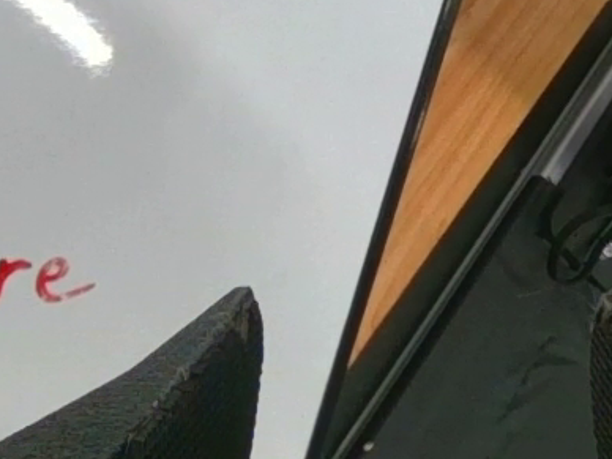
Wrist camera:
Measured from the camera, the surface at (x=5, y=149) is 25 cm away.
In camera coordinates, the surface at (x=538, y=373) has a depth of 49 cm.
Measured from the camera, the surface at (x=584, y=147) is 51 cm away.
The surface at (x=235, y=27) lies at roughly 26 cm from the camera.
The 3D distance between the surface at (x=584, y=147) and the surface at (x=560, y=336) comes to 10 cm.
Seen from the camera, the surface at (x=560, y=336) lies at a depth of 49 cm.
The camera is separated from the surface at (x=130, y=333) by 30 cm.
